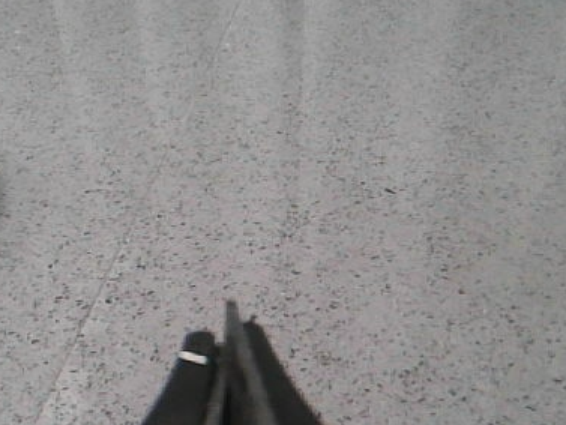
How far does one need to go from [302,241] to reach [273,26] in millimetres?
239

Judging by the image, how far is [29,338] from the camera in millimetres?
299

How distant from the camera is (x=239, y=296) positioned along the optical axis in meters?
0.321

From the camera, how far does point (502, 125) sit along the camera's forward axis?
0.431 m

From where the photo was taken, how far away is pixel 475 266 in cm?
33.9

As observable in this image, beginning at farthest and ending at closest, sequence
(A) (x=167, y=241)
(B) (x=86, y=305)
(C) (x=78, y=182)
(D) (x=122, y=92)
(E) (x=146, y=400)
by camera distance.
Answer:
(D) (x=122, y=92) → (C) (x=78, y=182) → (A) (x=167, y=241) → (B) (x=86, y=305) → (E) (x=146, y=400)

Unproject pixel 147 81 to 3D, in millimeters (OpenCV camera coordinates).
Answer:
(-87, -85, 470)

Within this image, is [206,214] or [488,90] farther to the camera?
[488,90]

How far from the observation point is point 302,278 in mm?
330

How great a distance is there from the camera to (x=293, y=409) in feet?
0.291

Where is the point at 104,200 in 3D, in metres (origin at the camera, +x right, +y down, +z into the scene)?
(-0.091, -0.006, 0.371)

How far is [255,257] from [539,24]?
313 mm

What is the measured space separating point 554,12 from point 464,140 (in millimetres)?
194

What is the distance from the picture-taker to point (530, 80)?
0.472 metres

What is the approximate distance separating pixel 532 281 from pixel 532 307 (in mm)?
16

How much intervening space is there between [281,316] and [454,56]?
0.860 feet

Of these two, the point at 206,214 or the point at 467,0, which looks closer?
the point at 206,214

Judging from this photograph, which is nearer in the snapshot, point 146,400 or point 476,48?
point 146,400

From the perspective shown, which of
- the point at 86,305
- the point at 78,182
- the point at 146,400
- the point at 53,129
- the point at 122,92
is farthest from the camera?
the point at 122,92

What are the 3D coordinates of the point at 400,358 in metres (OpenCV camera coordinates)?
(0.045, 0.056, 0.296)

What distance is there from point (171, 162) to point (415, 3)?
26.5 centimetres

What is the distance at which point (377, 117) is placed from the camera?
437 mm

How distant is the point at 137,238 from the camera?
0.349 metres
